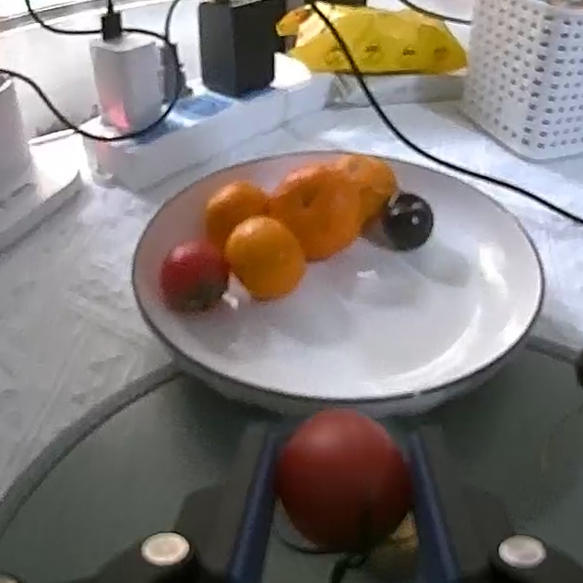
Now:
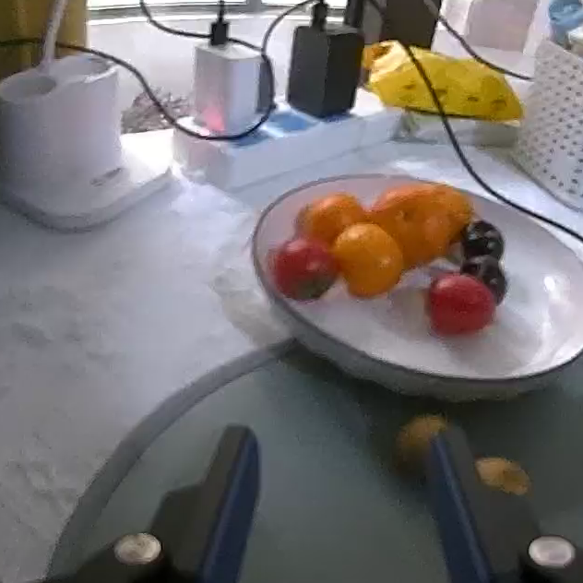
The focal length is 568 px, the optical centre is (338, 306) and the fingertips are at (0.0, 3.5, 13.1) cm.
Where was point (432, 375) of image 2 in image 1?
[322, 397]
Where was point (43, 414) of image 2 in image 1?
out of view
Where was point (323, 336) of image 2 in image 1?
[192, 361]
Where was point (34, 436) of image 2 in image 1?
out of view
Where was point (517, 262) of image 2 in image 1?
[448, 237]
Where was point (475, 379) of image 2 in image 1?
[382, 395]
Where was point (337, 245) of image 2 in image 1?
[228, 245]
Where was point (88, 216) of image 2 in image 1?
out of view
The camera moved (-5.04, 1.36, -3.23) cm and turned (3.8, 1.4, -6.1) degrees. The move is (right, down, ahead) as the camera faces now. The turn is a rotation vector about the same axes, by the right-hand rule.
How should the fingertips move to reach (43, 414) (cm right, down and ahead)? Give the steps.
Match in image 1: out of view, so can't triangulate
Depth ≈ 20.2 cm
Right of the camera ≈ -11.8 cm
Down from the camera ≈ 4.3 cm
Offset = (right, down, depth) − fingertips = (-11.8, 4.3, 20.2) − (0.0, 3.5, 13.1) = (-11.8, 0.8, 7.1) cm
Between the fingers? no
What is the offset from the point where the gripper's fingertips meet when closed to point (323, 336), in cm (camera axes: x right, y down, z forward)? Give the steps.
Match in image 1: (192, 361)
Lens distortion: small
Without the rotation = (192, 361) rotated by (-3.8, -1.4, 6.1) degrees = (169, 383)
Disparity in x = 169 − 323 = -154 px
Pixels from centre = 169 − 338 = -169 px
Depth = (focal length × move right − pixels from centre × move ahead) ÷ disparity = (568 × (-5.04) − (-169) × (-3.23)) ÷ (-154) = (-2862.72 − 545.87) ÷ (-154) = -3408.59 ÷ (-154) = 22.1 cm
Right of the camera = (x − centre x) × depth ÷ focal length = (323 − 338) × 22.1 ÷ 568 = -0.6 cm
Down from the camera = (y − centre y) × depth ÷ focal length = (336 − 306) × 22.1 ÷ 568 = 1.2 cm
Offset = (right, down, depth) − fingertips = (-0.6, 1.2, 22.1) − (0.0, 3.5, 13.1) = (-0.6, -2.3, 9.0) cm
Between the fingers? no
